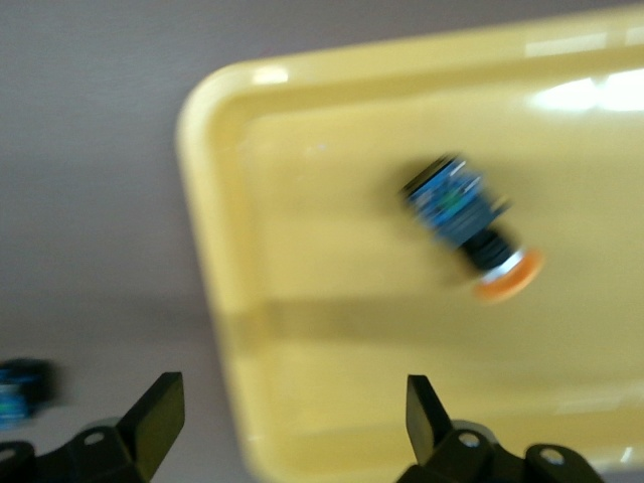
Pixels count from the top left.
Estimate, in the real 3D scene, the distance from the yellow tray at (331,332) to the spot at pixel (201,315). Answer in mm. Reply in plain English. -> The spot at pixel (201,315) lies at a distance from the yellow tray at (331,332) of about 86 millimeters.
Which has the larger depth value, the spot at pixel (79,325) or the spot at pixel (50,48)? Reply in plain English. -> Comparing the spot at pixel (79,325) with the spot at pixel (50,48), the object at greater depth is the spot at pixel (79,325).
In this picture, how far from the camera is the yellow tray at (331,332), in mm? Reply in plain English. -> Along the camera's viewing axis, the yellow tray at (331,332) is 256 millimeters out.
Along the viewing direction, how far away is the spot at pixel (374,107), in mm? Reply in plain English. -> The spot at pixel (374,107) has a depth from the camera of 218 millimeters.
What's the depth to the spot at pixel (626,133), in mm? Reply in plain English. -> The range from the camera to the spot at pixel (626,133) is 219 millimeters.
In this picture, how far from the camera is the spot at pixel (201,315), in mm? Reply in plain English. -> The spot at pixel (201,315) appears at a camera distance of 255 millimeters.
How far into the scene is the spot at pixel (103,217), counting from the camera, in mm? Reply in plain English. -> The spot at pixel (103,217) appears at a camera distance of 238 millimeters.
